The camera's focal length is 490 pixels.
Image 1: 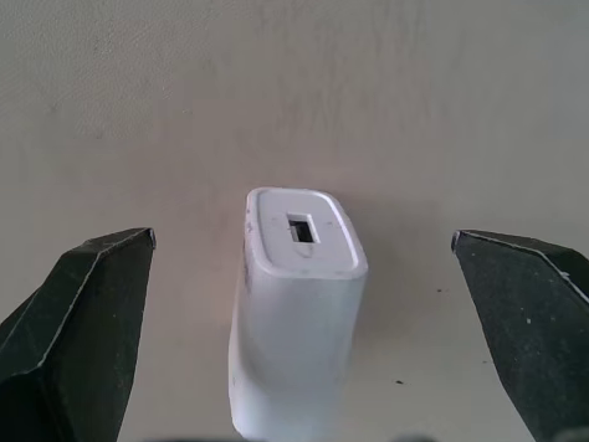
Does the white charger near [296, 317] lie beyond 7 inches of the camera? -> No.
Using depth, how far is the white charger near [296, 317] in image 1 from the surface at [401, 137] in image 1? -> 2.3 inches.
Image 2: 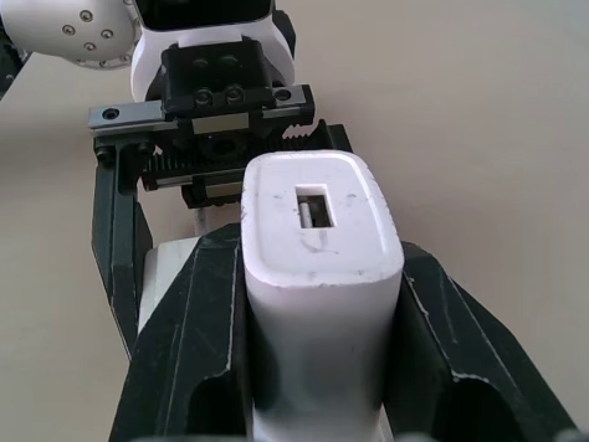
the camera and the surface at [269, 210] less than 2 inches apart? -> No.
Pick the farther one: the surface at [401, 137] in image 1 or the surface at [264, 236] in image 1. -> The surface at [401, 137] in image 1.
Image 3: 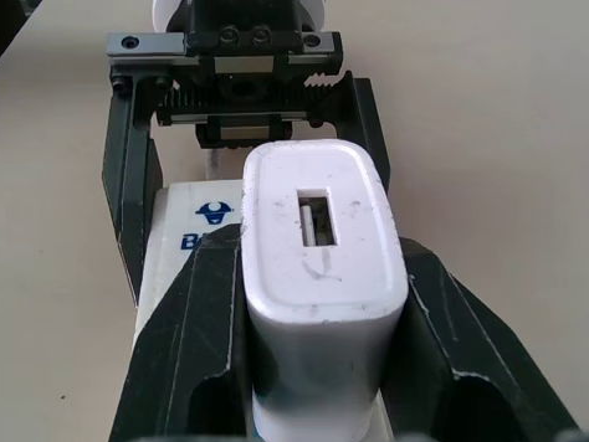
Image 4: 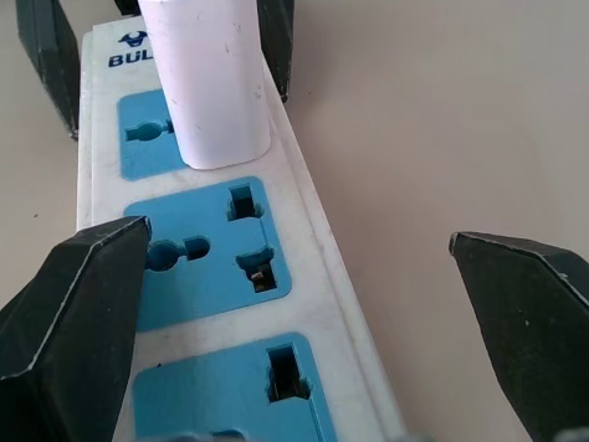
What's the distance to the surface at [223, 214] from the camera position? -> 4.6 inches.
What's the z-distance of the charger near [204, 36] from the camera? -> 3.9 inches.
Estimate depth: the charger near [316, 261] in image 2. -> 2.7 inches.
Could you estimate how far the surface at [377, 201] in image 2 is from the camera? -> 3.1 inches.
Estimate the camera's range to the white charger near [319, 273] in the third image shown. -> 2.7 inches.
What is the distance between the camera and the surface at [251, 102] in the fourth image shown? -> 4.5 inches.
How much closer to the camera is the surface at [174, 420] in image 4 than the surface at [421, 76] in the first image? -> 1.4 inches.
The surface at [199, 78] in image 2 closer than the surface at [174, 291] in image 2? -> No.
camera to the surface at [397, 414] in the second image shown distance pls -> 3.0 inches.
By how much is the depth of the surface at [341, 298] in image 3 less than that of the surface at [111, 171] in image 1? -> 2.1 inches.
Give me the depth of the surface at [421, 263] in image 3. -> 3.2 inches.
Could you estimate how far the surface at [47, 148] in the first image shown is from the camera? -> 4.6 inches.
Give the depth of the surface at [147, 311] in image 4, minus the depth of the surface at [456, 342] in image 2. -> 1.4 inches.
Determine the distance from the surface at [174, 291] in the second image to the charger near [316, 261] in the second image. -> 0.8 inches.
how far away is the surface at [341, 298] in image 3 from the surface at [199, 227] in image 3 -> 3.0 inches.
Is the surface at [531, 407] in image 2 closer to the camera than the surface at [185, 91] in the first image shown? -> Yes.
